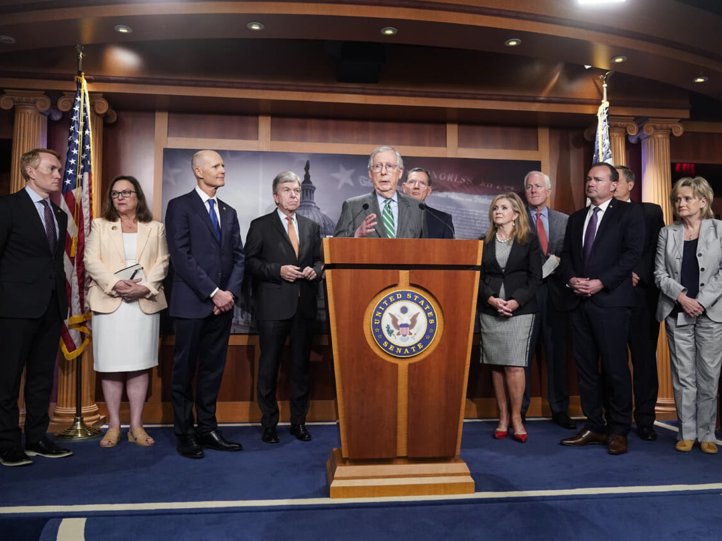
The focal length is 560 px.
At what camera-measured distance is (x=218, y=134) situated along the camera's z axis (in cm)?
472

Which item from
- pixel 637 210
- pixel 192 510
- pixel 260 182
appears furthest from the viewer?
pixel 260 182

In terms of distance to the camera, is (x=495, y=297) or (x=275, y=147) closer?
(x=495, y=297)

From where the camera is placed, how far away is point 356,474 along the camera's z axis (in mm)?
2440

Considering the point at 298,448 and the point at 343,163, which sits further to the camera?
the point at 343,163

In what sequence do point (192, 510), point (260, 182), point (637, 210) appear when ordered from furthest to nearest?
point (260, 182), point (637, 210), point (192, 510)

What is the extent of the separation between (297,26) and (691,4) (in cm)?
289

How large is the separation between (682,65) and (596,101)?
67 cm

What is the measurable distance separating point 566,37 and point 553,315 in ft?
6.56

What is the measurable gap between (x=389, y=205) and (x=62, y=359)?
295cm

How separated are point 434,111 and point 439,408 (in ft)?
9.66

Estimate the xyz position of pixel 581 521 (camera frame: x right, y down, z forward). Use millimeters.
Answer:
(872, 992, 2207)

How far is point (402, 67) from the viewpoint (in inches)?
181

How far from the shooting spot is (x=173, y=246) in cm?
339

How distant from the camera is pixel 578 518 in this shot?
7.31ft

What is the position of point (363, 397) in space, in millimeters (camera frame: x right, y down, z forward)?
(11, 547, 2408)

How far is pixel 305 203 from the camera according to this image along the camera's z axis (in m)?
4.64

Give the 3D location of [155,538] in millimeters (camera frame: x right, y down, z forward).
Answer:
(-751, 981, 2071)

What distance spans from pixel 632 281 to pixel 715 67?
6.86 feet

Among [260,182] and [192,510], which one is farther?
[260,182]

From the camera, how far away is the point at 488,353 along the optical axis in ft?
12.1

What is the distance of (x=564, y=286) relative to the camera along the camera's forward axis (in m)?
4.00

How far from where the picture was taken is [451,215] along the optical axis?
475cm
